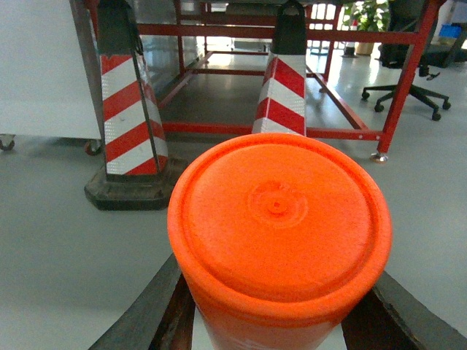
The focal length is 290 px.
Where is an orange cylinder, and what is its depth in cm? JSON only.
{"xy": [279, 233], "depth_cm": 6.2}
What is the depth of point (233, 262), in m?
0.060
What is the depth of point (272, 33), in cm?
111.1
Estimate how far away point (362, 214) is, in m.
0.065
